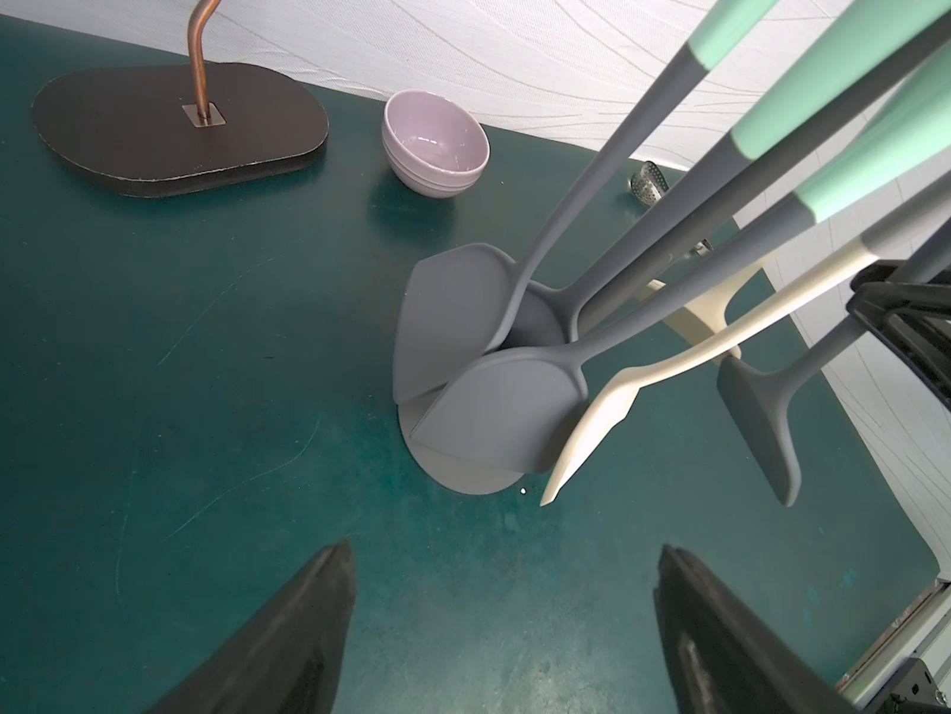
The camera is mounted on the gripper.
the spatula at pixel column 503, row 415 axial distance ahead of gripper:
4.6 in.
